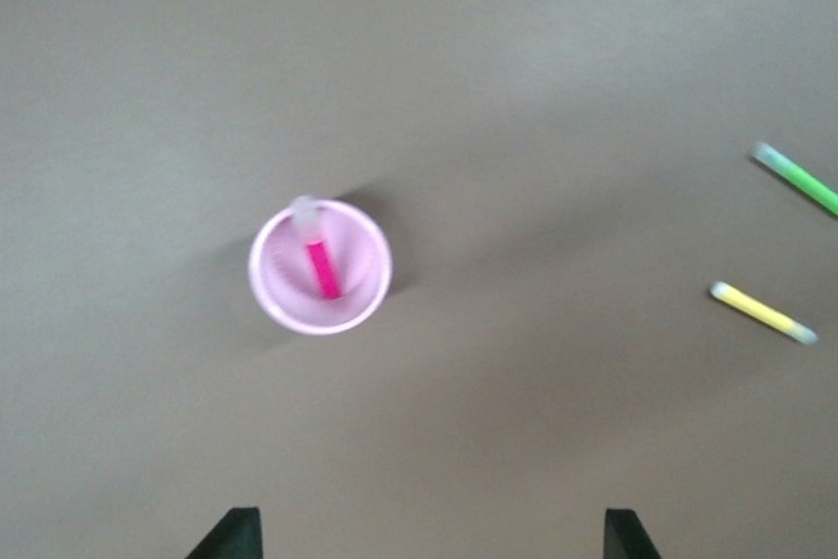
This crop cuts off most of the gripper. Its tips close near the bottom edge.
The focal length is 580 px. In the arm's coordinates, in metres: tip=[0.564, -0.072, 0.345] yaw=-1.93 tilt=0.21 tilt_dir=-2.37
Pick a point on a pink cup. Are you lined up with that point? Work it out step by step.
Pink cup: pixel (302, 317)
Where the gripper would land: (380, 325)
Gap right in the image ≈ -0.057 m
Gap up in the image ≈ 0.022 m
Image right, in the arm's axes = (cos(yaw), sin(yaw)) = (cos(-1.93), sin(-1.93)) = (-0.352, -0.936)
Image up, in the arm's axes = (-sin(yaw), cos(yaw)) = (0.936, -0.352)
Move = gap right · image right + gap up · image up = -0.057 · (-0.352, -0.936) + 0.022 · (0.936, -0.352) = (0.041, 0.046) m
Goal = tip + move = (0.564, -0.072) + (0.041, 0.046) = (0.605, -0.026) m
Length of the move = √(0.041² + 0.046²) = 0.062 m
Lined up (within 0.02 m)? 0.062 ≥ 0.02, so no
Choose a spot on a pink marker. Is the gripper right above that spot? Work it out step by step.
Pink marker: pixel (305, 208)
Where the gripper would land: (380, 325)
Gap right in the image ≈ -0.048 m
Gap up in the image ≈ 0.099 m
Image right, in the arm's axes = (cos(yaw), sin(yaw)) = (cos(-1.93), sin(-1.93)) = (-0.352, -0.936)
Image up, in the arm's axes = (-sin(yaw), cos(yaw)) = (0.936, -0.352)
Move = gap right · image right + gap up · image up = -0.048 · (-0.352, -0.936) + 0.099 · (0.936, -0.352) = (0.110, 0.010) m
Goal = tip + move = (0.564, -0.072) + (0.110, 0.010) = (0.674, -0.062) m
Length of the move = √(0.110² + 0.010²) = 0.110 m
Lined up (within 0.02 m)? 0.110 ≥ 0.02, so no
